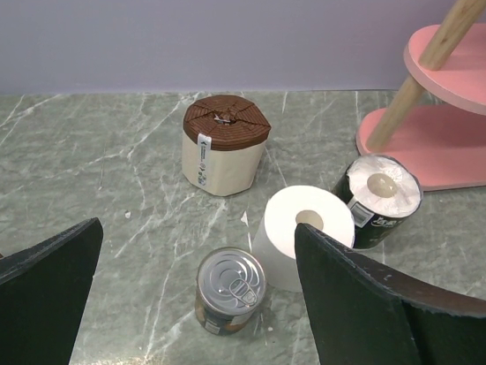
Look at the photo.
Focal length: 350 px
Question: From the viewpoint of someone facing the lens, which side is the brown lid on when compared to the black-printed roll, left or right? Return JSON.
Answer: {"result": "right"}

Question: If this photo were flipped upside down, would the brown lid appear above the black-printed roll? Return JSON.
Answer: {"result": "no"}

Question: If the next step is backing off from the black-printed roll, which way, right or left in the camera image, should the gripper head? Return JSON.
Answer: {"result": "left"}

